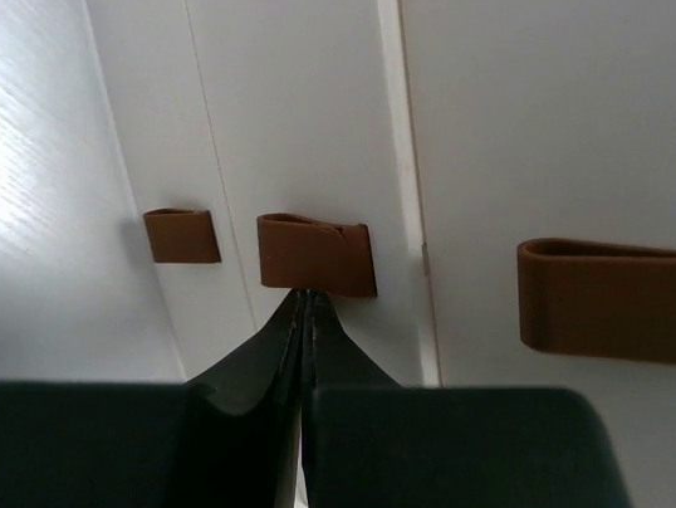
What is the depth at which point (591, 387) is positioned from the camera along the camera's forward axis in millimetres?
100

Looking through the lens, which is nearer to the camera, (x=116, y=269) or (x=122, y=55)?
(x=122, y=55)

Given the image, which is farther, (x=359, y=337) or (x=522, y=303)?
(x=359, y=337)

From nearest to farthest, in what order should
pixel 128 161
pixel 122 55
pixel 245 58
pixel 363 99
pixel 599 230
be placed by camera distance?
pixel 599 230 → pixel 363 99 → pixel 245 58 → pixel 122 55 → pixel 128 161

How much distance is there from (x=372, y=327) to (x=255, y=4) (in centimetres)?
9.3

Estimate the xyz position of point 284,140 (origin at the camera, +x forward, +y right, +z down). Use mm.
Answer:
(138, -15, -32)

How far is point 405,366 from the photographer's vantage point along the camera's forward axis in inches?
5.33

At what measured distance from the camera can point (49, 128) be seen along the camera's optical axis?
19.2 cm

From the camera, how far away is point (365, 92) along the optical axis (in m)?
0.113

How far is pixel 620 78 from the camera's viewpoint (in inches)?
3.06

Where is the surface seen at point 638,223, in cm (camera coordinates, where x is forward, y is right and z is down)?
(8.4, 5.1, -0.5)

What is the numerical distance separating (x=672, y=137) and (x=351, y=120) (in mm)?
66

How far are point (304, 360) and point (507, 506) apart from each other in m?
0.065

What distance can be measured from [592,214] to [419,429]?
7.1 centimetres

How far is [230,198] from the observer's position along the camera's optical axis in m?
0.166

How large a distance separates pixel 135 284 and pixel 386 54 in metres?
0.169

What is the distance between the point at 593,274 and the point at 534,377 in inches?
1.23

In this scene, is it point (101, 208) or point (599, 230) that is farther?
point (101, 208)

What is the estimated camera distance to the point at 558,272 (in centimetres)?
9.1

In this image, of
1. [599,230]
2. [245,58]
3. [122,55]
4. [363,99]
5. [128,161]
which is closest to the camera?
[599,230]

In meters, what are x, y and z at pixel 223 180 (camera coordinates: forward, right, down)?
(0.165, -0.039, -0.025)

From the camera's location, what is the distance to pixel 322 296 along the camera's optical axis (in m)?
0.136

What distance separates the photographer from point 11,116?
183 millimetres
